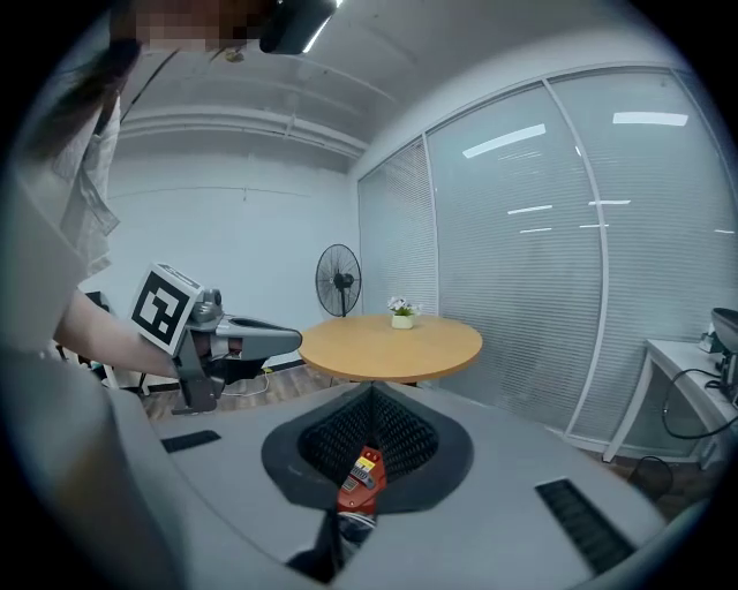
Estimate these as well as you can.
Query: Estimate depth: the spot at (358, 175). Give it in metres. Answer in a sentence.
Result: The estimated depth of the spot at (358, 175) from the camera is 2.0 m.
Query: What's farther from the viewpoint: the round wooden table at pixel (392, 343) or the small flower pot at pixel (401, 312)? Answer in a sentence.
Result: From the camera's viewpoint, the farther of the round wooden table at pixel (392, 343) and the small flower pot at pixel (401, 312) is the small flower pot.
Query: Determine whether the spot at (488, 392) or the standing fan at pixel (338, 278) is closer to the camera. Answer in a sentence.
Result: Of the spot at (488, 392) and the standing fan at pixel (338, 278), nearest the camera position is the spot at (488, 392).
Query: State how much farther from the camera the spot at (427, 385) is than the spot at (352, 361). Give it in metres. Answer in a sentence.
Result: The depth gap between the spot at (352, 361) and the farther spot at (427, 385) is 0.9 m.
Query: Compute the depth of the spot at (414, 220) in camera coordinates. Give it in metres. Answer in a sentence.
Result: The distance between the lens and the spot at (414, 220) is 1.4 m.
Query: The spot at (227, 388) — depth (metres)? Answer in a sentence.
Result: The spot at (227, 388) sits 1.3 m from the camera.
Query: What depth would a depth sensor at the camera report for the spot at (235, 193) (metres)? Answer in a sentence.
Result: From the viewpoint of this photo, the spot at (235, 193) is 1.5 m away.
